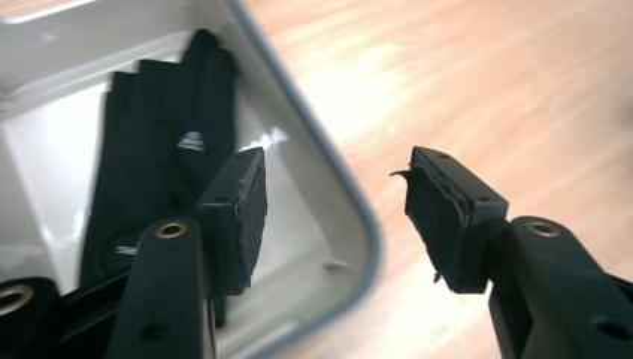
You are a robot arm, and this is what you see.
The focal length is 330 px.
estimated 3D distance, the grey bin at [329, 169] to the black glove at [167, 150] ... 0.13 m
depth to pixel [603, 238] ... 0.28 m
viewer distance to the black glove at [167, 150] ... 0.23 m
